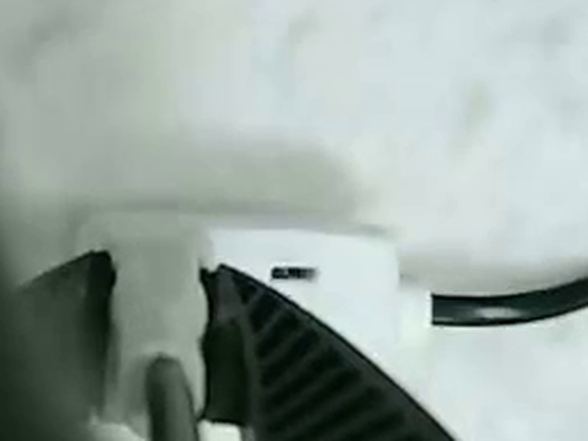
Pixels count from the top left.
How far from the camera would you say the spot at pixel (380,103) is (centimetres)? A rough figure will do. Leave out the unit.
19
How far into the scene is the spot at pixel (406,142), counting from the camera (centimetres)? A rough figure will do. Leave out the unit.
19
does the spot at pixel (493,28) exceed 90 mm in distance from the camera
yes
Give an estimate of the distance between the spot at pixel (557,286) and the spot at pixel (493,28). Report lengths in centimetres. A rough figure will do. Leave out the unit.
5
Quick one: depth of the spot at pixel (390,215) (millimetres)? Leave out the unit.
191
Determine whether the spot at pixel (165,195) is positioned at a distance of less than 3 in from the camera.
no
